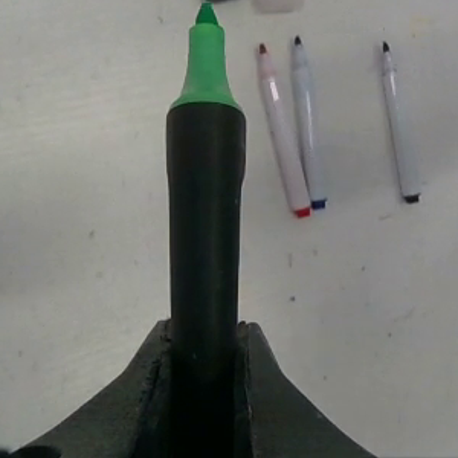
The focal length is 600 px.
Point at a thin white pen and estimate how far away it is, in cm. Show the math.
Position in the image: (284, 141)
Endpoints: (259, 45), (302, 216)
Span in pixels = √((302 − 259)² + (216 − 45)²) = 176 px
Actual span ≈ 8.8 cm
Distance = focal length × actual span ÷ span in pixels = 600 × 8.8 ÷ 176 = 30.0 cm
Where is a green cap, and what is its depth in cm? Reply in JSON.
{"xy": [205, 83], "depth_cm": 11.9}
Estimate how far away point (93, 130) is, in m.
0.268
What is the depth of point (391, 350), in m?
0.338
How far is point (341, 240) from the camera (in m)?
0.321
